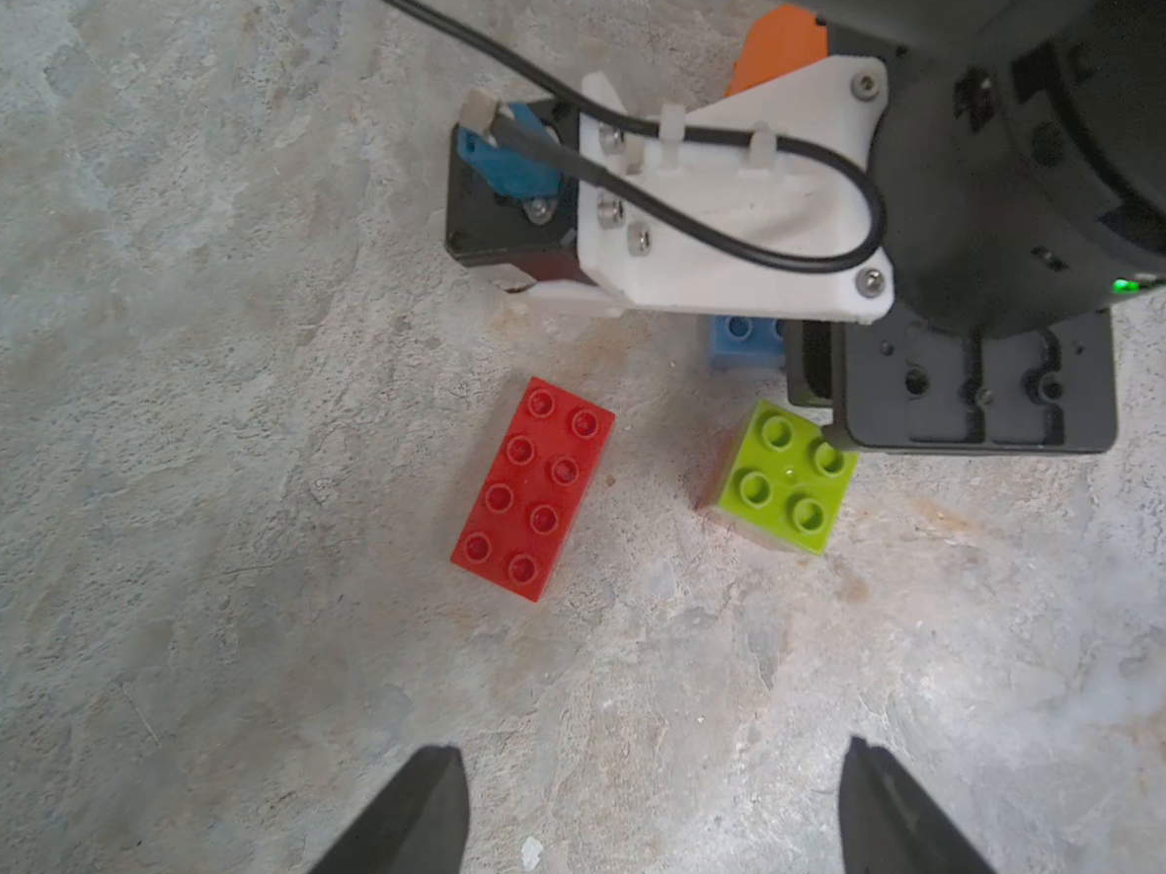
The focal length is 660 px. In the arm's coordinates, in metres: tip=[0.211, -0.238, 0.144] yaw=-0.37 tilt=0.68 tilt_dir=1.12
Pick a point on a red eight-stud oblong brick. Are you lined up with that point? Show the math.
Red eight-stud oblong brick: pixel (535, 485)
Where the gripper would land if lowered vertically: (633, 641)
Error right in the picture ≈ -0.032 m
Error up in the picture ≈ 0.048 m
Picture right, in the arm's axes = (cos(yaw), sin(yaw)) = (cos(-0.37), sin(-0.37)) = (0.932, -0.362)
Picture up, in the arm's axes = (-sin(yaw), cos(yaw)) = (0.362, 0.932)
Move = error right * picture right + error up * picture up = -0.032 * (0.932, -0.362) + 0.048 * (0.362, 0.932) = (-0.012, 0.056) m
Goal = tip + move = (0.211, -0.238) + (-0.012, 0.056) = (0.199, -0.182) m
Length of the move = sqrt((-0.012)^2 + 0.056^2) = 0.057 m
Lined up (within 0.02 m)? 0.057 >= 0.02, so no
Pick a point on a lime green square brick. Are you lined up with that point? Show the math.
Lime green square brick: pixel (778, 490)
Where the gripper would land if lowered vertically: (633, 641)
Error right in the picture ≈ 0.043 m
Error up in the picture ≈ 0.044 m
Picture right, in the arm's axes = (cos(yaw), sin(yaw)) = (cos(-0.37), sin(-0.37)) = (0.932, -0.362)
Picture up, in the arm's axes = (-sin(yaw), cos(yaw)) = (0.362, 0.932)
Move = error right * picture right + error up * picture up = 0.043 * (0.932, -0.362) + 0.044 * (0.362, 0.932) = (0.056, 0.025) m
Goal = tip + move = (0.211, -0.238) + (0.056, 0.025) = (0.267, -0.213) m
Length of the move = sqrt(0.056^2 + 0.025^2) = 0.061 m
Lined up (within 0.02 m)? 0.061 >= 0.02, so no
